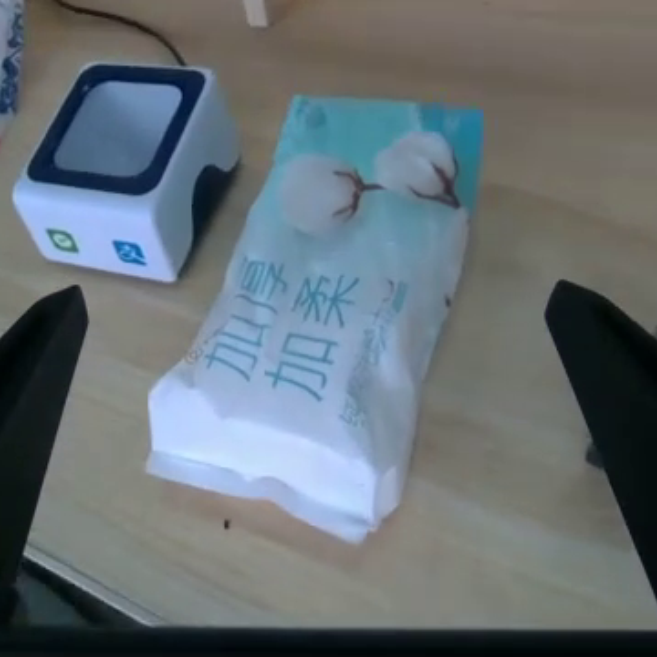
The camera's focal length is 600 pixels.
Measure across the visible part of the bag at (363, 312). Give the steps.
True size ≈ 10.0 cm
Edges: (226, 276), (438, 332)
Size in pixels = √((438 − 226)² + (332 − 276)²) = 219 px
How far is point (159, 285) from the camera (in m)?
0.364
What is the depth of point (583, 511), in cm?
26.2
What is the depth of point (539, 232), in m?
0.345
